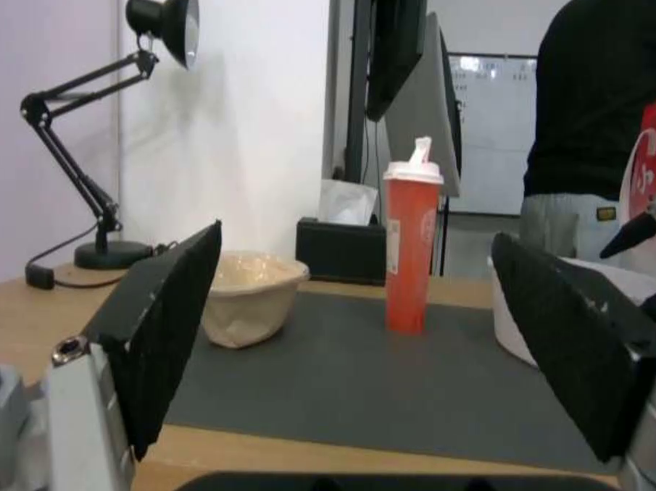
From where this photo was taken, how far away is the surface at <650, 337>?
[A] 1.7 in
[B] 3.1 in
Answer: B
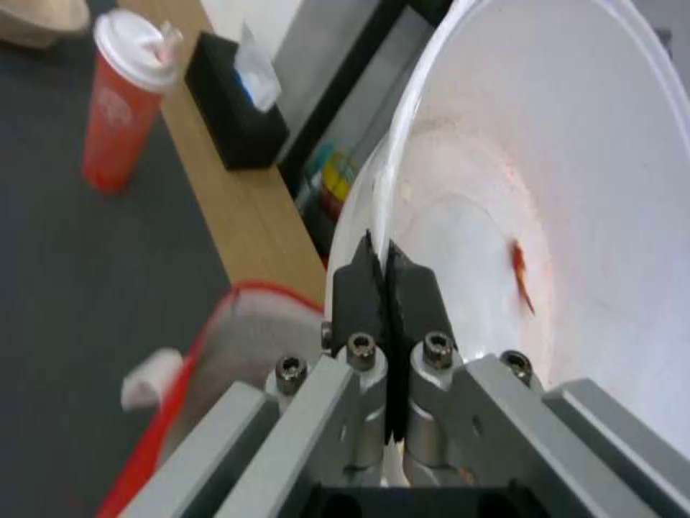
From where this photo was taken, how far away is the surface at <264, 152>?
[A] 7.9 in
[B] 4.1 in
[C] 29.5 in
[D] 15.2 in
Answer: C
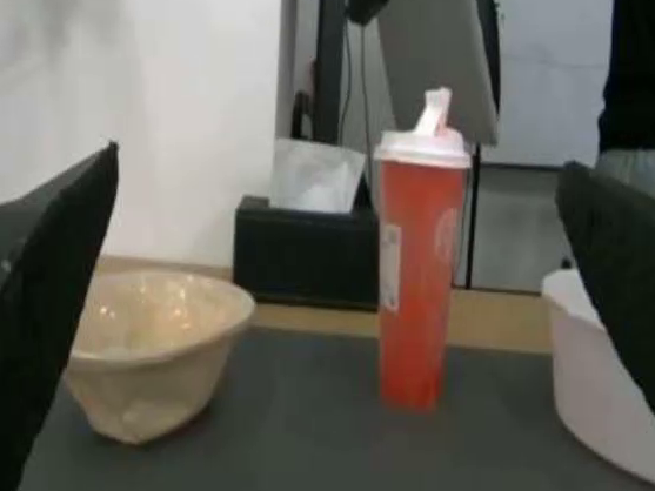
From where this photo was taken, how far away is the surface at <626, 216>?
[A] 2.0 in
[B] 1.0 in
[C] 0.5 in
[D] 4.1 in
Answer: D
